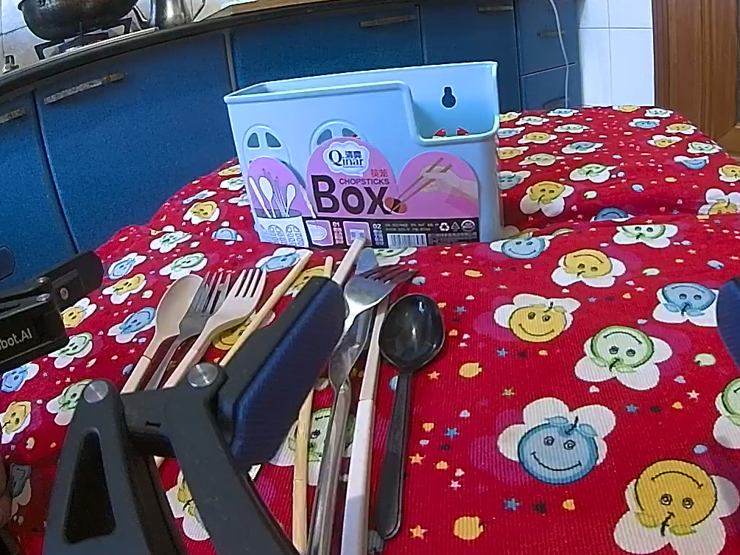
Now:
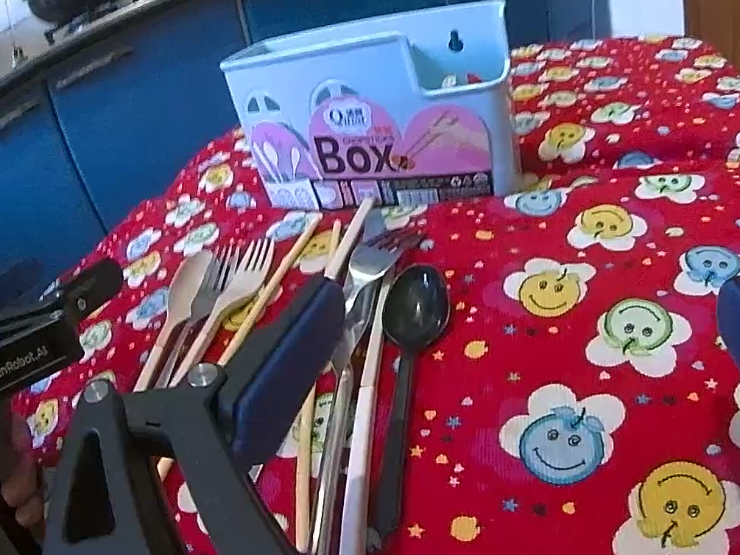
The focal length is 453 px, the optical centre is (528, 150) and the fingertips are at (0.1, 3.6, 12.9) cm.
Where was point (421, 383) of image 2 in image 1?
[418, 400]
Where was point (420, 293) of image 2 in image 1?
[415, 318]
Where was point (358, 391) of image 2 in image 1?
[356, 405]
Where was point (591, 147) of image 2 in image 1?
[570, 202]
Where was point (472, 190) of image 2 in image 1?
[459, 235]
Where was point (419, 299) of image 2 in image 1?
[414, 324]
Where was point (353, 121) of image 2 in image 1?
[351, 162]
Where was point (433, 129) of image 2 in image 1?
[426, 175]
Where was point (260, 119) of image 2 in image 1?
[259, 154]
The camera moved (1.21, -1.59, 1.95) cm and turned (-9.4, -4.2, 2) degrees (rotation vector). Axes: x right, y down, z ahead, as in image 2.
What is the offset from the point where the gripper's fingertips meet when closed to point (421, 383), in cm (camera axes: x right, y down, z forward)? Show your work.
In image 1: (418, 400)
Lens distortion: significant, but it mostly cancels in the depth
Corrected for the turn = (418, 400) rotated by (9.4, 4.2, -2) degrees = (466, 310)
Disparity in y = 310 - 383 = -73 px
Pixels from centre = 310 - 150 = 160 px
Depth = (focal length * move down - pixels from centre * move ahead) / disparity = (453 * (-1.59) - 160 * 1.95) / (-73) = (-720.27 - 312) / (-73) = -1032.27 / (-73) = 14.1 cm
Right of the camera ~ -3.8 cm
Down from the camera ~ 8.2 cm
From the fingertips = (right, down, depth) - fingertips = (-3.8, 8.2, 14.1) - (0.1, 3.6, 12.9) = (-3.9, 4.6, 1.2) cm
Would closing now pinch that exact spot? no
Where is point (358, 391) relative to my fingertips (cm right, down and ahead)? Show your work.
In image 1: (356, 405)
Lens distortion: significant, but it mostly cancels in the depth
Corrected for the turn = (356, 405) rotated by (9.4, 4.2, -2) degrees = (411, 315)
Disparity in y = 315 - 391 = -76 px
Pixels from centre = 315 - 150 = 165 px
Depth = (focal length * move down - pixels from centre * move ahead) / disparity = (453 * (-1.59) - 165 * 1.95) / (-76) = (-720.27 - 321.75) / (-76) = -1042.02 / (-76) = 13.7 cm
Right of the camera ~ -6.1 cm
Down from the camera ~ 8.6 cm
From the fingertips = (right, down, depth) - fingertips = (-6.1, 8.6, 13.7) - (0.1, 3.6, 12.9) = (-6.2, 5.0, 0.8) cm
Would closing now pinch that exact spot? no
